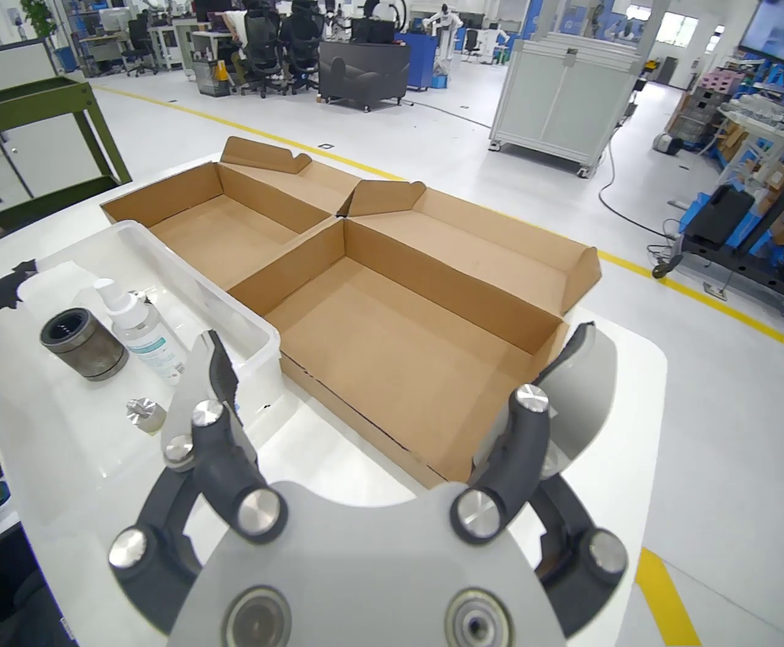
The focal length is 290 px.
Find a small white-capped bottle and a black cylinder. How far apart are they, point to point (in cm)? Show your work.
Small white-capped bottle: pixel (139, 326), depth ≈ 25.0 cm
Black cylinder: pixel (75, 336), depth ≈ 27.0 cm
Difference across the image ≈ 9.1 cm
Depth difference = 27.0 − 25.0 = 2.0 cm
Distance = √(difference across the image² + depth difference²) = √(9.1² + 2.0²) = 9.3 cm
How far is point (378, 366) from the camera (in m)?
0.342
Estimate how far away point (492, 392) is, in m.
0.326
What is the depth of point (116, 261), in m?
0.356
